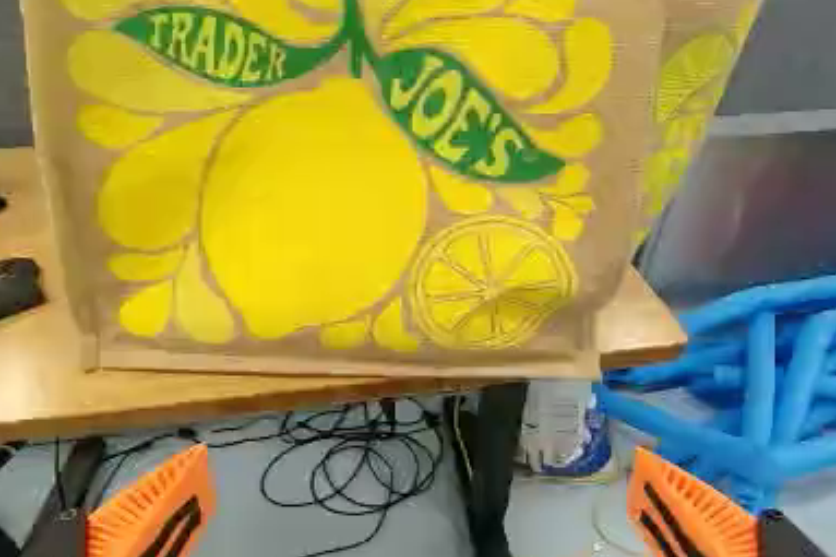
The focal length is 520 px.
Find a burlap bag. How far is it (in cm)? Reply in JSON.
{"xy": [324, 223], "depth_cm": 40.1}
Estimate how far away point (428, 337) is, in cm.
41.0
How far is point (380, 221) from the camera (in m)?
0.398
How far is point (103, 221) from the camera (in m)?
0.385
